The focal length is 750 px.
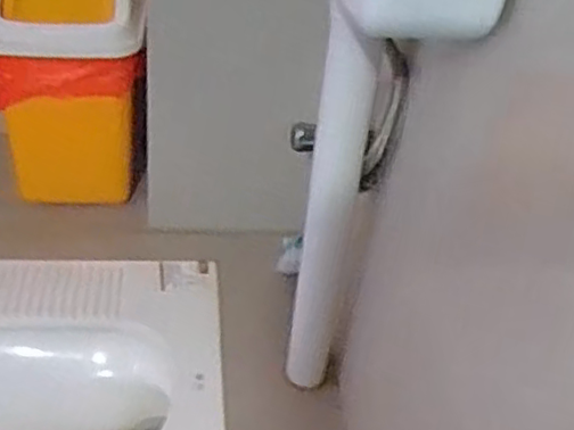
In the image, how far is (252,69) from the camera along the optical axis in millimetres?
1140

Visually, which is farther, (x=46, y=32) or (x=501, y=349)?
(x=46, y=32)

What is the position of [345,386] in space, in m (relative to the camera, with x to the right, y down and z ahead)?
(0.071, 0.210, 0.921)

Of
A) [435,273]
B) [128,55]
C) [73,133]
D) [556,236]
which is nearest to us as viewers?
[556,236]

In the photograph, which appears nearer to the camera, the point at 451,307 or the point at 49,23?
the point at 451,307

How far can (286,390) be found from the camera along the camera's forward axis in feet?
3.142

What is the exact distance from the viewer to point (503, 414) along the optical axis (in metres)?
0.754

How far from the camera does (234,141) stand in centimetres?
117.1

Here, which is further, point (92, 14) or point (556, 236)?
point (92, 14)

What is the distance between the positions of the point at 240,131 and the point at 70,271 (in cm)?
34.0

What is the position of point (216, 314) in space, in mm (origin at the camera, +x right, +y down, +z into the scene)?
(-99, 141, 1054)

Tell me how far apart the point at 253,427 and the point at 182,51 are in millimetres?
524

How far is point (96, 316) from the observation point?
1.109 metres

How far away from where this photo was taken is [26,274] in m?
1.108

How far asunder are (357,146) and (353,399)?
1.039 ft

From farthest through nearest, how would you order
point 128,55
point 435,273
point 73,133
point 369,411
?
point 73,133 > point 128,55 > point 369,411 > point 435,273

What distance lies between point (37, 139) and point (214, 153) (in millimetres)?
291

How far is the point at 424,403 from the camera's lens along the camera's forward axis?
821 mm

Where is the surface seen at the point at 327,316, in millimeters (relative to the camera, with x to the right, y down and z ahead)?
(48, 123, 912)

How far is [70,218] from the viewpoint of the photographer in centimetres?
135.4

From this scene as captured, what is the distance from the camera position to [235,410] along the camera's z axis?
0.936m

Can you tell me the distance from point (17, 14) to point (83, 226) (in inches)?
17.87

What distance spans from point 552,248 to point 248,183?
23.40 inches
